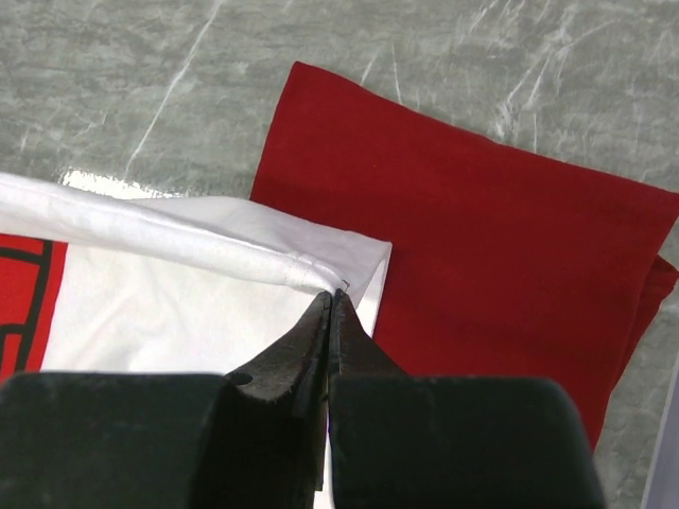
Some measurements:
In the real scene, the point at (473, 432) and the point at (418, 124) are separated by 23 cm, point to point.
The point at (473, 432) is at a depth of 3 cm.
Judging by eye, the point at (253, 91) is 28 cm from the camera.
The depth of the point at (521, 74) is 27 cm.
Looking through the camera, the point at (46, 308) is about 28 cm away.
The point at (418, 124) is at a depth of 24 cm.
The scene depth at the point at (168, 369) is 27 cm.
